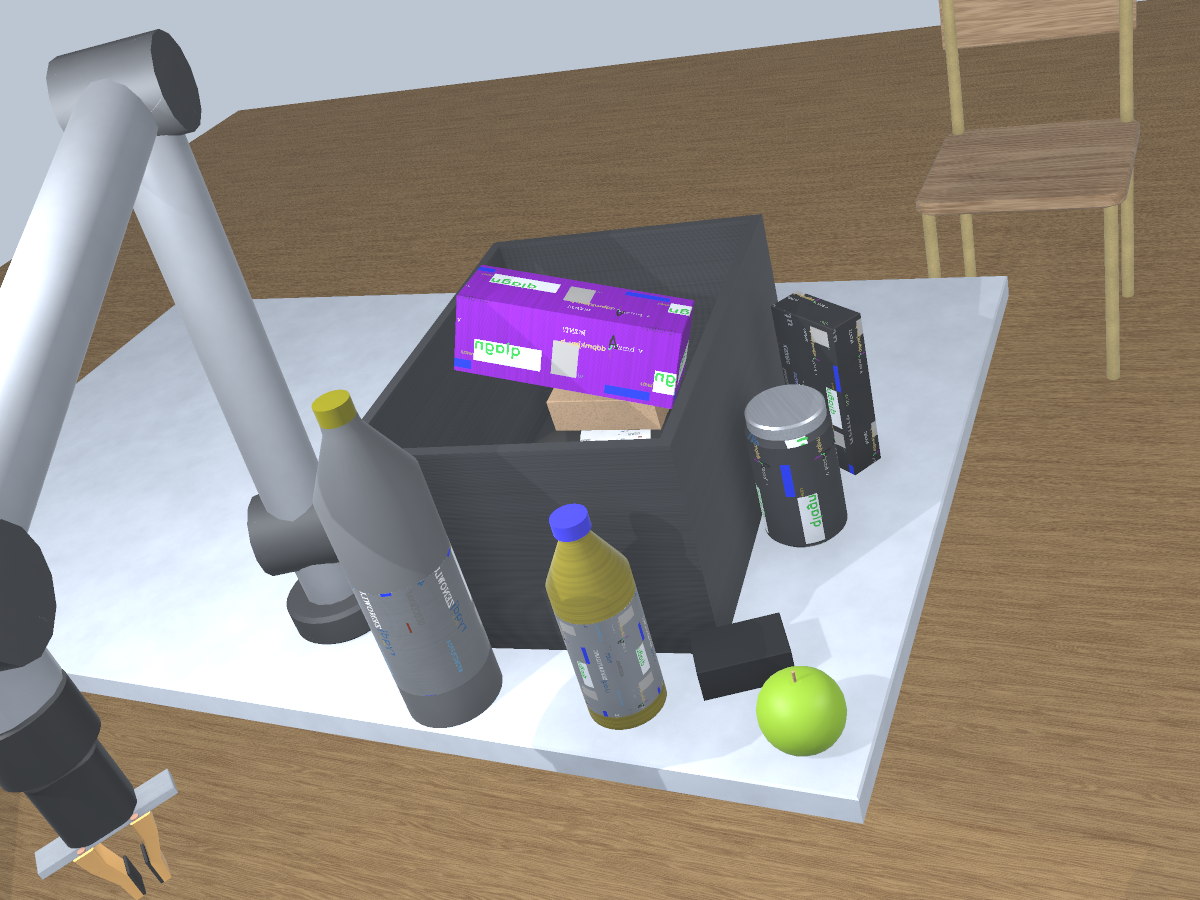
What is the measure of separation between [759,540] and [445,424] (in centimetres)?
32.5

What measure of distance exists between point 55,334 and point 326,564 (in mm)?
435

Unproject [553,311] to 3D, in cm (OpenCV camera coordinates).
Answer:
(-4.1, -12.1, 106.8)

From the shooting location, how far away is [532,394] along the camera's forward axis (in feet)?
4.569

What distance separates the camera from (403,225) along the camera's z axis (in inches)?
185.56

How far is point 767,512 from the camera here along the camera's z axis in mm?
1125

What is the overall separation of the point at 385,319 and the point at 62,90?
85.2 centimetres

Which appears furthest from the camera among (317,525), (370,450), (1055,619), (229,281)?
(1055,619)

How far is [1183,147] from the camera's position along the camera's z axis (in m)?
3.657

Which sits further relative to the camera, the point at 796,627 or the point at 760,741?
the point at 796,627

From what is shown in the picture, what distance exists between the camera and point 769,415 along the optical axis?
1.076m

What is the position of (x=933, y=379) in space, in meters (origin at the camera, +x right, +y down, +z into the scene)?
(0.358, -0.076, 1.307)

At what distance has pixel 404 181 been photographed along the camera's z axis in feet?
16.865

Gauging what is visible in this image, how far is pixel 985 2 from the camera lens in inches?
109.80

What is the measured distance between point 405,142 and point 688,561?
493.5 cm

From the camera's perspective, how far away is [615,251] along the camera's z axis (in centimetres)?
128.9

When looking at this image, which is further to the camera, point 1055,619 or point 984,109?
point 984,109
